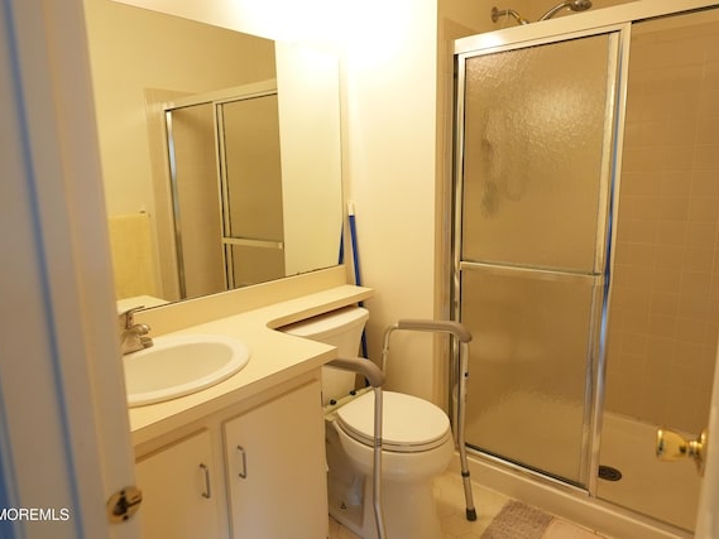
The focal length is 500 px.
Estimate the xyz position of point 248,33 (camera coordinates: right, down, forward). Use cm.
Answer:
(-43, -90, 189)

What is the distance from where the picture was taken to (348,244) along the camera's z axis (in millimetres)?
2333

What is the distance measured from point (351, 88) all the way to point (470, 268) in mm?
958

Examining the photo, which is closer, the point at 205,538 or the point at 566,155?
the point at 205,538

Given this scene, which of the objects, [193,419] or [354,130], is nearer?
[193,419]

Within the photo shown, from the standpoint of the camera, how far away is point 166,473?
3.82 feet

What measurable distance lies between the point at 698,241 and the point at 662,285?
0.26 metres

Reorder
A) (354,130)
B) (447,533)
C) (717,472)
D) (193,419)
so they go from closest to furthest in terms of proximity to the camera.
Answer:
(717,472) < (193,419) < (447,533) < (354,130)

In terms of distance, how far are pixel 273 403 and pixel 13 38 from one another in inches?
44.6

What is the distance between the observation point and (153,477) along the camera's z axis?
1.14 meters

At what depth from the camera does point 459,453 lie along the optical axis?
2.20 m

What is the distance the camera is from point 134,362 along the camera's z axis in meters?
1.42

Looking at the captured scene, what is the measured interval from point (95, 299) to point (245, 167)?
60.4 inches

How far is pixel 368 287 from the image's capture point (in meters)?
2.33

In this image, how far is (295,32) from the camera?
206cm

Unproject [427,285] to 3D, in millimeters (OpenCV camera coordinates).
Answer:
(291, 70, 2128)

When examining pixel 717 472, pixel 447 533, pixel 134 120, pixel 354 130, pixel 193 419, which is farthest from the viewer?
pixel 354 130

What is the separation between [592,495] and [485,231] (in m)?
1.12

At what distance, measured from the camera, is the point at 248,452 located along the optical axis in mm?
1340

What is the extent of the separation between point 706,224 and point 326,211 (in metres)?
1.74

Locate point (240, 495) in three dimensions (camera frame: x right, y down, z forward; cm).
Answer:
(-32, 61, 134)

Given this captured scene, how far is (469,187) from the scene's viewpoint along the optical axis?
210cm

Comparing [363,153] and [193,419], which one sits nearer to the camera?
[193,419]
